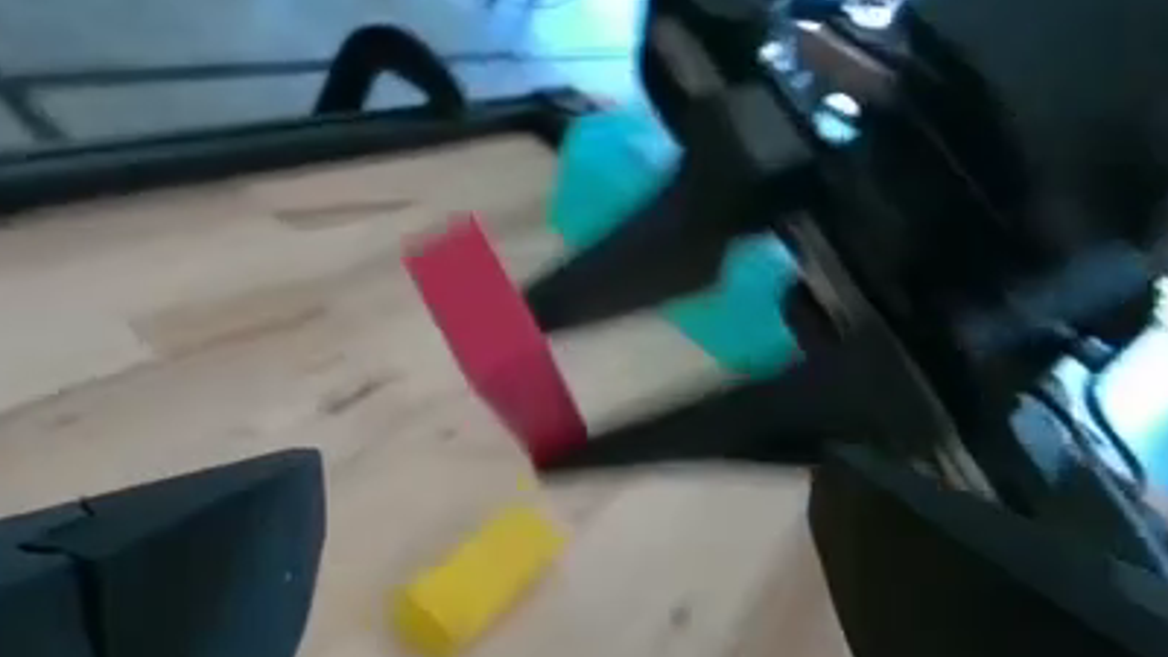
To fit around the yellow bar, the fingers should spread 2.8 centimetres.
